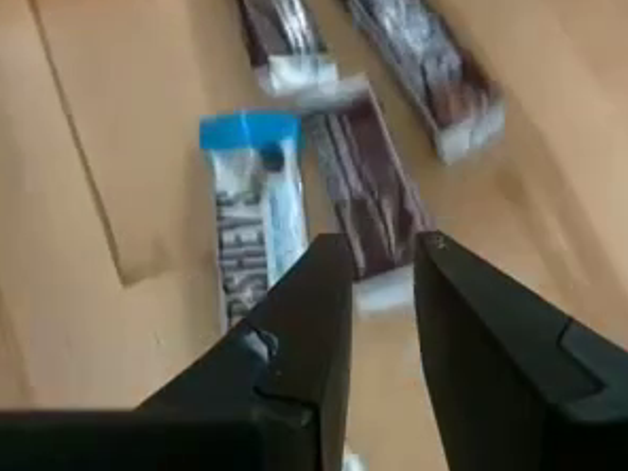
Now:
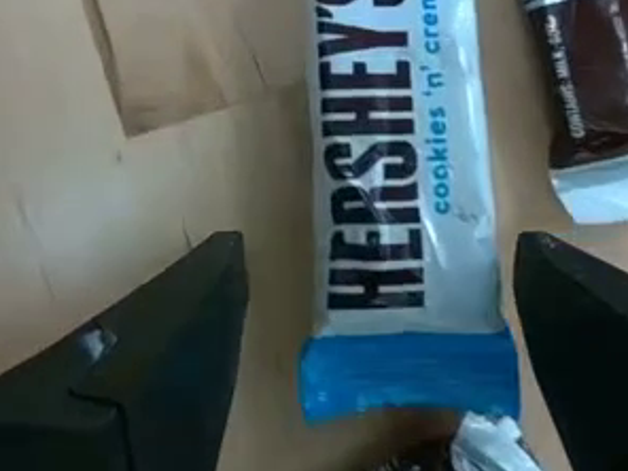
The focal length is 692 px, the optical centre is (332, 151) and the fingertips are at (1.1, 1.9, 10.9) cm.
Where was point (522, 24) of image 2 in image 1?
[334, 209]
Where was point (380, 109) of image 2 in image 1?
[249, 257]
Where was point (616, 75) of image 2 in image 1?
[377, 232]
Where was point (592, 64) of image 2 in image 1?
[365, 228]
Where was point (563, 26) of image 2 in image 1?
[349, 209]
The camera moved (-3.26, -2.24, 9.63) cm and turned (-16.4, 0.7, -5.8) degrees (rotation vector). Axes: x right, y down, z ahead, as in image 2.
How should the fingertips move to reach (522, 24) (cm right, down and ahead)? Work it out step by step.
In image 1: (334, 209)
Lens distortion: small
Corrected for the turn = (334, 209) rotated by (16.4, -0.7, 5.8) degrees = (330, 9)
Shift in x = 330 - 522 = -192 px
Pixels from centre = 330 - 332 = -2 px
Depth = (focal length · move right - pixels from centre · move ahead) / shift = (692 · (-3.26) - (-2) · 9.63) / (-192) = (-2255.92 - (-19.26)) / (-192) = -2236.66 / (-192) = 11.6 cm
Right of the camera = (x - centre x) · depth / focal length = (522 - 332) · 11.6 / 692 = 3.2 cm
Down from the camera = (y - centre y) · depth / focal length = (24 - 151) · 11.6 / 692 = -2.1 cm
Offset = (right, down, depth) - fingertips = (3.2, -2.1, 11.6) - (1.1, 1.9, 10.9) = (2.1, -4.0, 0.7) cm
Between the fingers? no
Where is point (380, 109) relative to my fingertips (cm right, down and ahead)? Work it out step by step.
In image 1: (249, 257)
Lens distortion: small
Corrected for the turn = (249, 257) rotated by (16.4, -0.7, 5.8) degrees = (240, 48)
Shift in x = 240 - 380 = -140 px
Pixels from centre = 240 - 332 = -92 px
Depth = (focal length · move right - pixels from centre · move ahead) / shift = (692 · (-3.26) - (-92) · 9.63) / (-140) = (-2255.92 - (-885.96)) / (-140) = -1369.96 / (-140) = 9.8 cm
Right of the camera = (x - centre x) · depth / focal length = (380 - 332) · 9.8 / 692 = 0.7 cm
Down from the camera = (y - centre y) · depth / focal length = (109 - 151) · 9.8 / 692 = -0.6 cm
Offset = (right, down, depth) - fingertips = (0.7, -0.6, 9.8) - (1.1, 1.9, 10.9) = (-0.4, -2.5, -1.1) cm
Between the fingers? no
